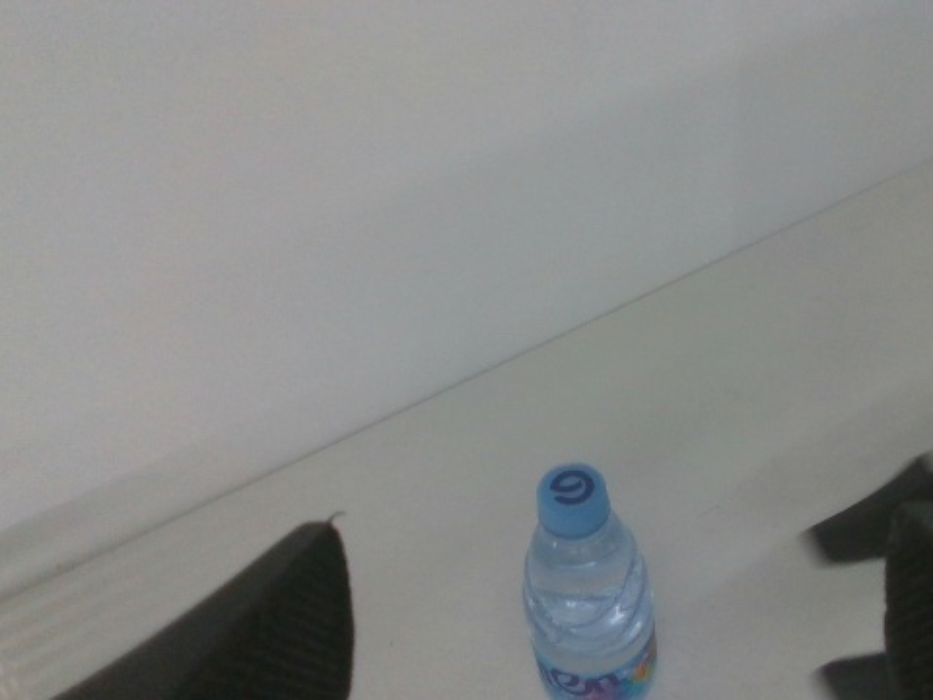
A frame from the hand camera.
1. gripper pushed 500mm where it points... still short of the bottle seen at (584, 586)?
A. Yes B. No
B
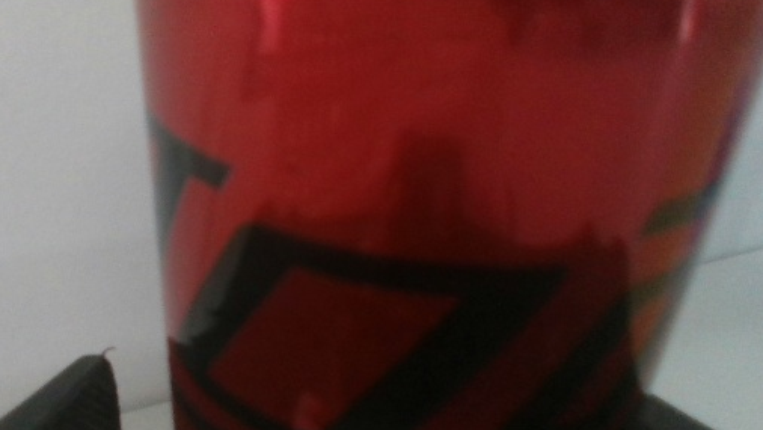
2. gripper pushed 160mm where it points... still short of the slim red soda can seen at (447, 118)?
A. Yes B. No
B
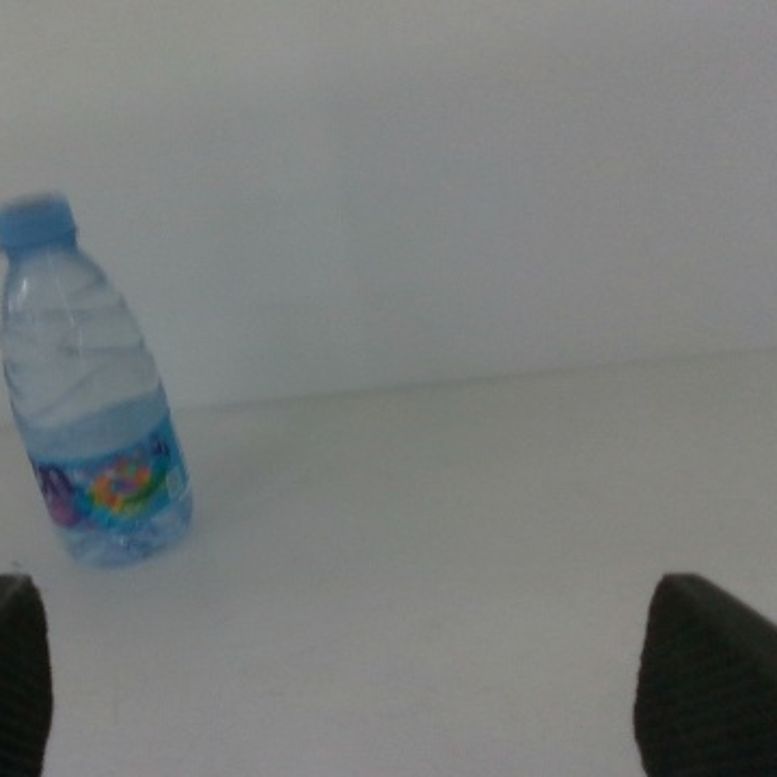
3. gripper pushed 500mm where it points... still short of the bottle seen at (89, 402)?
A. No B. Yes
A
